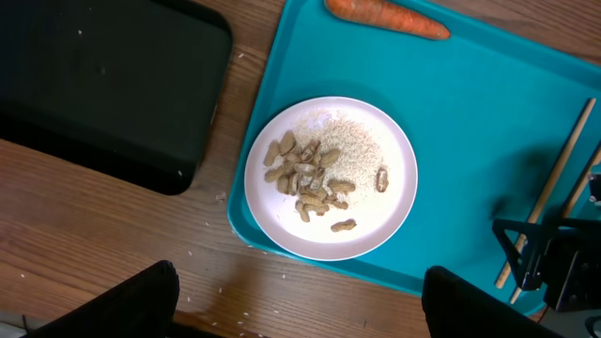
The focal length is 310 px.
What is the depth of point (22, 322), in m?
0.409
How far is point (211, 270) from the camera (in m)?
0.386
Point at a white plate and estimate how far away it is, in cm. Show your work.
Position in the image: (307, 238)
Edge pixels: (245, 178), (416, 178)
Size in pixels = 416 - 245 = 171 px
Actual size ~ 18.6 cm
Distance = focal length * actual size / size in pixels = 310 * 18.6 / 171 = 33.7 cm
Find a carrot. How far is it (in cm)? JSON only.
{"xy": [378, 13], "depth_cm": 28.1}
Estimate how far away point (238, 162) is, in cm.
33.7
